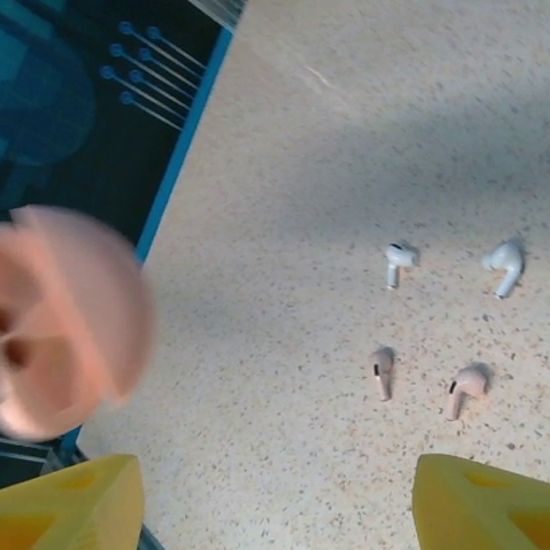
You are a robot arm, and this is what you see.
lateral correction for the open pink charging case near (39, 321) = Left.
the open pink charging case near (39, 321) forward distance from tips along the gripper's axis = 3.0 cm.
